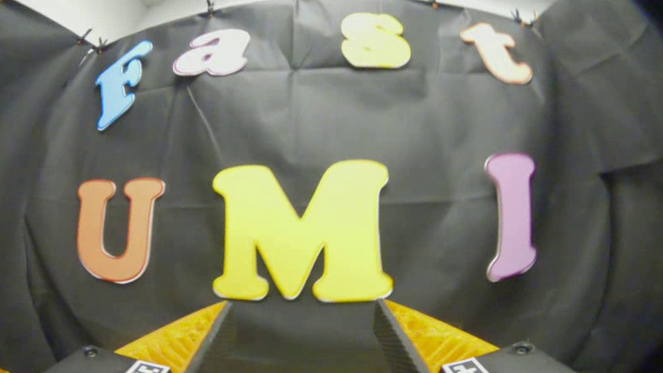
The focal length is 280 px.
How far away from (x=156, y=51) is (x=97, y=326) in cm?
102.2

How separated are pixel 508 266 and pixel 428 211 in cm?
25.0

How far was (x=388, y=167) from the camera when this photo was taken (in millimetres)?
545

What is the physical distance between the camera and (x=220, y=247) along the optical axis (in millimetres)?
520

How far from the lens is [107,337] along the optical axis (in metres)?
0.477

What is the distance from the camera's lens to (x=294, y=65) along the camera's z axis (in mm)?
618

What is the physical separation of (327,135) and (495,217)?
0.416m

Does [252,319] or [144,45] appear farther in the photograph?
[144,45]

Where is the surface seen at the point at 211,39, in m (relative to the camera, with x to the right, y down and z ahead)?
(-0.338, -0.498, 0.628)

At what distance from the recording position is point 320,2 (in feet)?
2.174

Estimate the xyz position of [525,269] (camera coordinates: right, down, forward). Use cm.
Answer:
(46.7, 21.3, 49.0)

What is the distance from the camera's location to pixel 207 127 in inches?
22.26

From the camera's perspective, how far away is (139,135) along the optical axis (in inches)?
22.85

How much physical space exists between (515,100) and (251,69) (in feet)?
2.279

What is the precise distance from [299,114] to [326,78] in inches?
5.29

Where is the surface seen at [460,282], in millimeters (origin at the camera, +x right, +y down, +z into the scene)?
(275, 222, 490)

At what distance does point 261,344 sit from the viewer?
49.3 cm

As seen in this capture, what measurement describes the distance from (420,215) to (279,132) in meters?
0.353

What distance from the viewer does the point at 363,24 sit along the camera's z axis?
0.646 m

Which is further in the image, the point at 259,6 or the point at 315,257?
the point at 259,6

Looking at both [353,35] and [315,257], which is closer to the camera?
[315,257]
